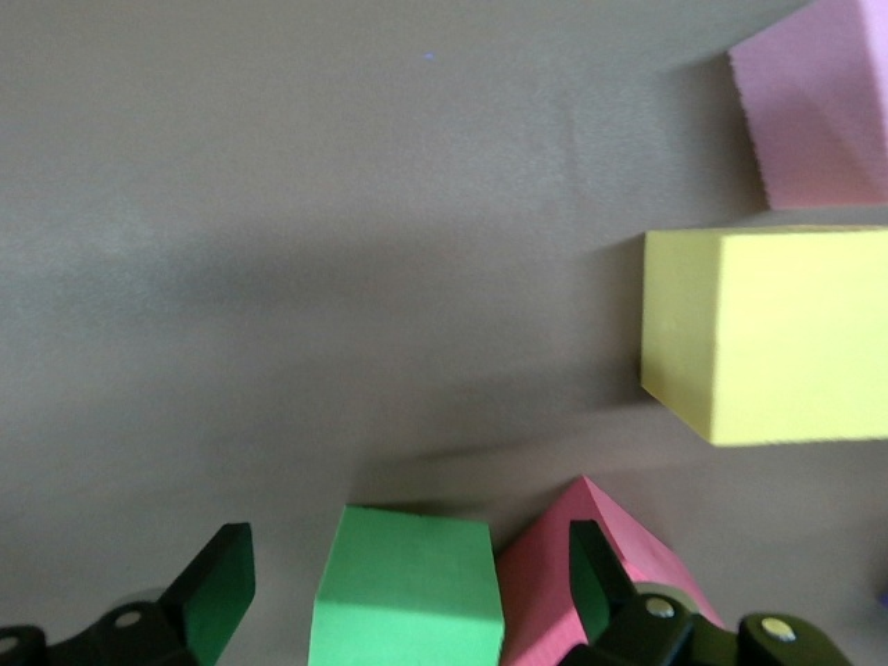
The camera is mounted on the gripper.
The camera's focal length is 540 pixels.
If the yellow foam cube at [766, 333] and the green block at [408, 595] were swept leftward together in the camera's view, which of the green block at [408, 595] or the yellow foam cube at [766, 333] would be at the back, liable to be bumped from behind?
The yellow foam cube

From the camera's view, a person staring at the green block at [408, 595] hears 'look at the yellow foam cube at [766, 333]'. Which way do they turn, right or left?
Right

